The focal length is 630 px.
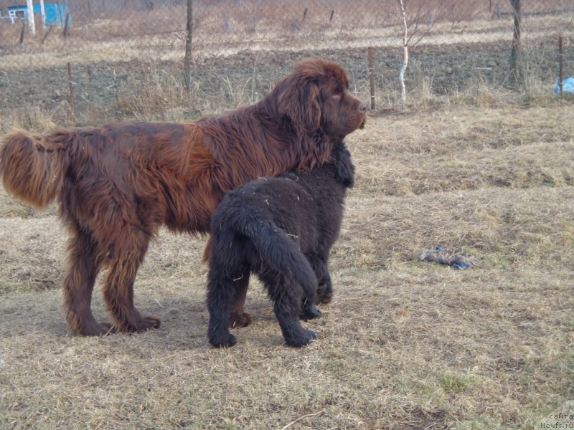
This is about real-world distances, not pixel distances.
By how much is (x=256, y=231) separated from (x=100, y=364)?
1.33 m

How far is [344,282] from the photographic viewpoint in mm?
5586

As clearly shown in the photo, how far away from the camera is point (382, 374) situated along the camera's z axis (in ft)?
12.0

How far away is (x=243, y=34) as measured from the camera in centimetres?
1631

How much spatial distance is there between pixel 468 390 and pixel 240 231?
1621mm

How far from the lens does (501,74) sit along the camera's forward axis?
43.5 feet

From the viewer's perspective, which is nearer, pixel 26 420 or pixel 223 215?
pixel 26 420

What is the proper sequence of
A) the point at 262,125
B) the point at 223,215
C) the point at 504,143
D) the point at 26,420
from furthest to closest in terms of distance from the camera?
the point at 504,143 > the point at 262,125 > the point at 223,215 > the point at 26,420

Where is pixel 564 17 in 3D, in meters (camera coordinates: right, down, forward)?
(7.79, -5.55, 17.80)

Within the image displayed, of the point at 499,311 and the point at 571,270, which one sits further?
the point at 571,270

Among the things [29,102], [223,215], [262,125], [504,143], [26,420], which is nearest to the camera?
[26,420]

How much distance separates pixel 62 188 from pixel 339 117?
7.05ft

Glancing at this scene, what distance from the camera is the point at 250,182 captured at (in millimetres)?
4344

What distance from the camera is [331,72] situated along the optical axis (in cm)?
503

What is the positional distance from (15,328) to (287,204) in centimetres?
238

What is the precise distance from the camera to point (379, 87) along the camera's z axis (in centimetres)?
1305

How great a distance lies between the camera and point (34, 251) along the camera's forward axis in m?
6.60

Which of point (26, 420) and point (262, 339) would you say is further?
point (262, 339)

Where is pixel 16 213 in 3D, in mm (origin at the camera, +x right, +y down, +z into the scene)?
(-3541, -14, 8305)

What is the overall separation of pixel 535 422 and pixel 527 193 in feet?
14.5

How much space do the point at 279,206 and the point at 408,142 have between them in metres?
5.88

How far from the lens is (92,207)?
4492 millimetres

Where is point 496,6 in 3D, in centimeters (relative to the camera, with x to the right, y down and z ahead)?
(614, -614, 1861)
